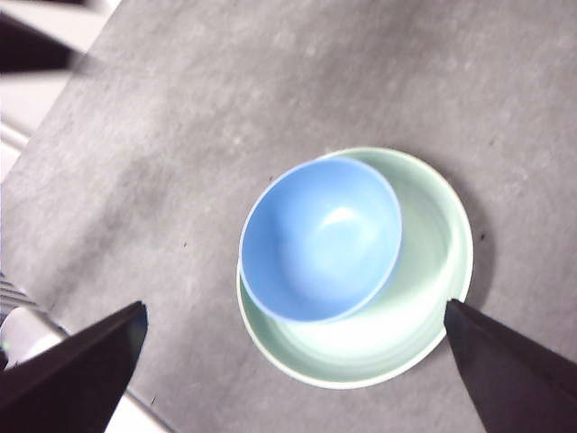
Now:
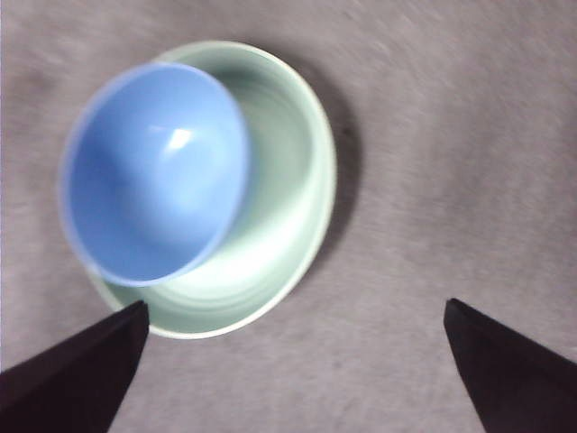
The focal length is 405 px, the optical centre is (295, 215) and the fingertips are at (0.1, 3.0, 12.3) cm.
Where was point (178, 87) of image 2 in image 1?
[346, 175]
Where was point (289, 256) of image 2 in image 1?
[418, 333]
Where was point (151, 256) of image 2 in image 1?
[293, 304]
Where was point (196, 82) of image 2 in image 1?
[362, 174]
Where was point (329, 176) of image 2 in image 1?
[467, 269]
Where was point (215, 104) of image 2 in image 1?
[376, 192]
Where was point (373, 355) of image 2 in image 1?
out of view
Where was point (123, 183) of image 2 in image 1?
[282, 243]
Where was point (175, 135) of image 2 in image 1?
[334, 214]
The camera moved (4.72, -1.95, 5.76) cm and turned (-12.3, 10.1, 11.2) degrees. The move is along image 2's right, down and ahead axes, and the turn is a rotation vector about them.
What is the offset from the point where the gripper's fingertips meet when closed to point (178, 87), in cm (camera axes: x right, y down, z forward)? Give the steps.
In image 1: (346, 175)
Lens distortion: small
Without the rotation = (346, 175) rotated by (12.3, -10.1, -11.2) degrees = (257, 82)
Shift in x = 257 - 178 = 79 px
Pixels from centre = 257 - 295 = -38 px
Depth = (focal length * move right - pixels from centre * move ahead) / shift = (405 * 4.72 - (-38) * 5.76) / 79 = (1911.6 - (-218.88)) / 79 = 2130.48 / 79 = 27.0 cm
Right of the camera = (x - centre x) * depth / focal length = (178 - 295) * 27.0 / 405 = -7.8 cm
Down from the camera = (y - centre y) * depth / focal length = (87 - 215) * 27.0 / 405 = -8.5 cm
Offset = (right, down, depth) - fingertips = (-7.8, -8.5, 27.0) - (0.1, 3.0, 12.3) = (-7.9, -11.5, 14.7) cm
Between the fingers? no
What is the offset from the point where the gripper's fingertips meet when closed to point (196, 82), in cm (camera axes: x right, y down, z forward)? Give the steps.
In image 1: (362, 174)
Lens distortion: small
Without the rotation = (362, 174) rotated by (12.3, -10.1, -11.2) degrees = (273, 78)
Shift in x = 273 - 196 = 77 px
Pixels from centre = 273 - 295 = -22 px
Depth = (focal length * move right - pixels from centre * move ahead) / shift = (405 * 4.72 - (-22) * 5.76) / 77 = (1911.6 - (-126.72)) / 77 = 2038.32 / 77 = 26.5 cm
Right of the camera = (x - centre x) * depth / focal length = (196 - 295) * 26.5 / 405 = -6.5 cm
Down from the camera = (y - centre y) * depth / focal length = (82 - 215) * 26.5 / 405 = -8.7 cm
Offset = (right, down, depth) - fingertips = (-6.5, -8.7, 26.5) - (0.1, 3.0, 12.3) = (-6.6, -11.7, 14.2) cm
Between the fingers? no
